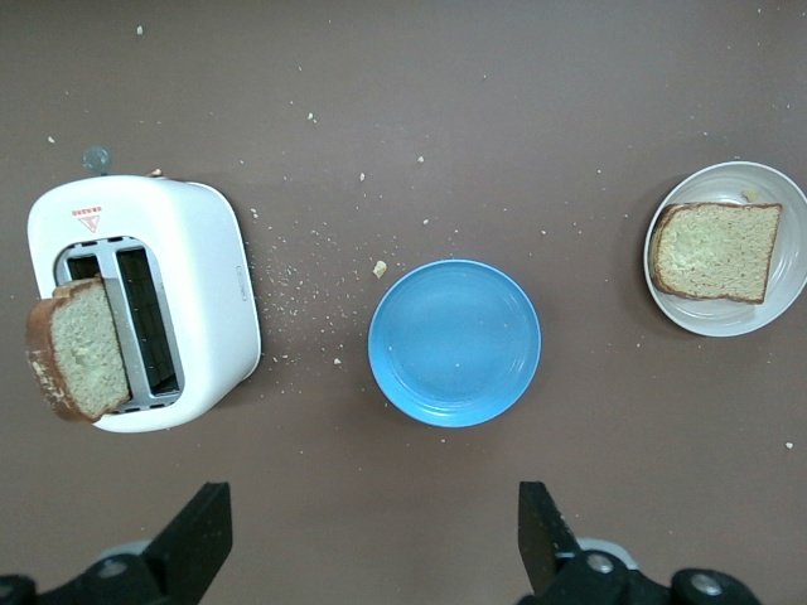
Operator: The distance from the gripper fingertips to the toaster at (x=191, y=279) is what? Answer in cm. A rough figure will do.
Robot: 32 cm
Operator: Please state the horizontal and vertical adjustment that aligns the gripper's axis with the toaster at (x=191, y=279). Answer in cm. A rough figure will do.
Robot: left by 17 cm, then up by 6 cm
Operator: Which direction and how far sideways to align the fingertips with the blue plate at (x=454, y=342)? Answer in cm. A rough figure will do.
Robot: right by 6 cm
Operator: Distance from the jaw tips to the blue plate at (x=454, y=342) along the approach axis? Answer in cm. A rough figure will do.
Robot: 41 cm
